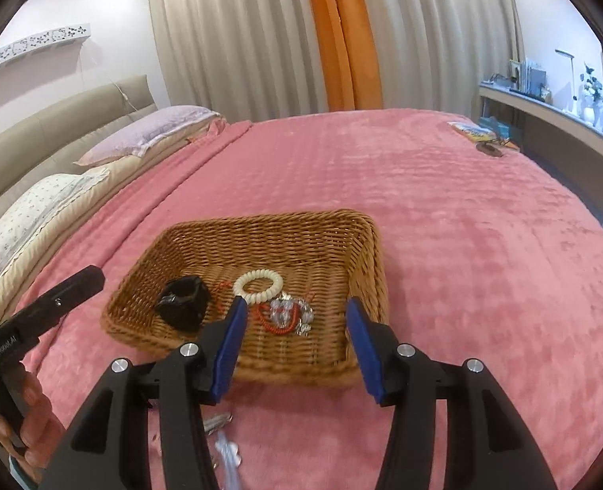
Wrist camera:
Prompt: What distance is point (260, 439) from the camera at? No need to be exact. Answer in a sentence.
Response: The camera depth at point (260, 439) is 150 millimetres.

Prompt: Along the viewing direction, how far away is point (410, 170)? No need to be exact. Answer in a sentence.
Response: The range from the camera to point (410, 170) is 466 millimetres.

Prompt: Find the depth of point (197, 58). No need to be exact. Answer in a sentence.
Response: Point (197, 58) appears at a camera distance of 1477 millimetres.

